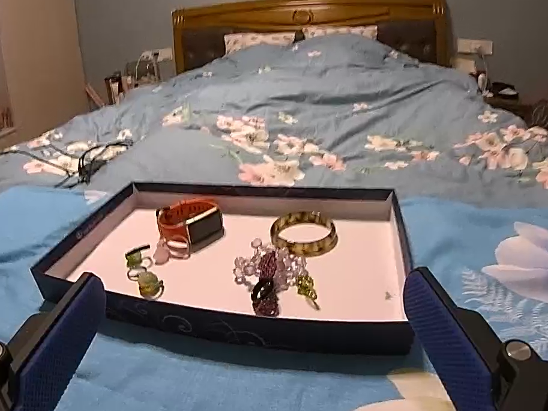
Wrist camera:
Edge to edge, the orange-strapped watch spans 63 millimetres.
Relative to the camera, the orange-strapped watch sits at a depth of 342 millimetres.
